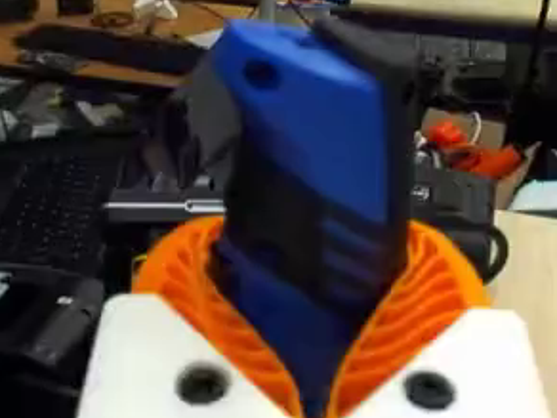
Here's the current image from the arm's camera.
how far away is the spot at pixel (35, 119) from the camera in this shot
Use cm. Approximately 351.1 centimeters
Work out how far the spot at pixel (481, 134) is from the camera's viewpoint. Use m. Approximately 1.360 meters
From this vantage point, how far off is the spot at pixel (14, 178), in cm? Approximately 94.6 centimeters
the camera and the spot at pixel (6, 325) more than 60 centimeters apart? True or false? False
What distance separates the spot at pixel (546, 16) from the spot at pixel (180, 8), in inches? Approximately 47.0 inches
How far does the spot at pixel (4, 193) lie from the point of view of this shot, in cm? Approximately 91.1 centimeters
